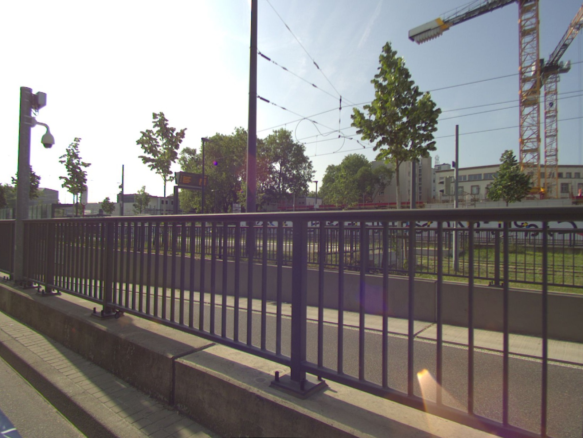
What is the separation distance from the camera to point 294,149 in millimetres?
71730

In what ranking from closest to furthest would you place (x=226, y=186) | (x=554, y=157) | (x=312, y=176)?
(x=226, y=186) → (x=312, y=176) → (x=554, y=157)

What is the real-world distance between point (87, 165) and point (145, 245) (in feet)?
29.0

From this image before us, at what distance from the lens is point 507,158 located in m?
21.5

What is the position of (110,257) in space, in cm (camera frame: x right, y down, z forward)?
(-775, 159, 1508)

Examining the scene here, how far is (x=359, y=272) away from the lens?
823 centimetres

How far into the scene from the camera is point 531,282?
9.59m

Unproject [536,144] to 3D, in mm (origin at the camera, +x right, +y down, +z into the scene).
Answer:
(25127, -7421, 39139)

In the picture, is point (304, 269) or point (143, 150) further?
point (143, 150)

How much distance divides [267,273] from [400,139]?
4.60 meters

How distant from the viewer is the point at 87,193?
24256mm

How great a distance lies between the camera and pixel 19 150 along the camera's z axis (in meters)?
5.41

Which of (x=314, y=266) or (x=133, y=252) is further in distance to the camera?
(x=133, y=252)

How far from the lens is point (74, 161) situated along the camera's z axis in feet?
69.4

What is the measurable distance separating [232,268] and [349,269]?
11.0 ft

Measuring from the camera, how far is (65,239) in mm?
4444

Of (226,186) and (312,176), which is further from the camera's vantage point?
(312,176)

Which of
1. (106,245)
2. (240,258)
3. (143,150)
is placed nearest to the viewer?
(106,245)

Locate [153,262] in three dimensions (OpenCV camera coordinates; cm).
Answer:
(-504, 156, 1297)

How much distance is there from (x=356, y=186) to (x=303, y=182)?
44.5 m

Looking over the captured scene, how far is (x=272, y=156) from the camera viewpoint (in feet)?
226

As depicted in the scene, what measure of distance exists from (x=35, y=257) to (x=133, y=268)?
30.8 ft

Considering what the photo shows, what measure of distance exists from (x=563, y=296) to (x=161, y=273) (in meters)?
11.0
